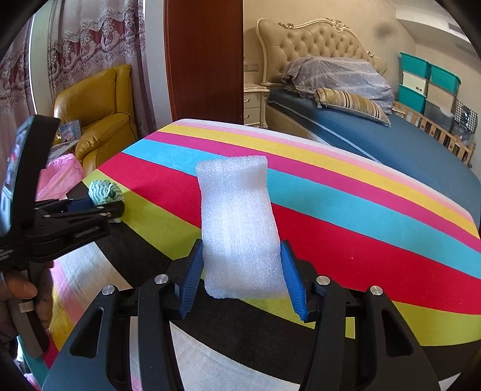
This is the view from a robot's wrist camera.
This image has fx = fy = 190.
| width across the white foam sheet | 5.2 cm |
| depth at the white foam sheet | 11.7 cm |
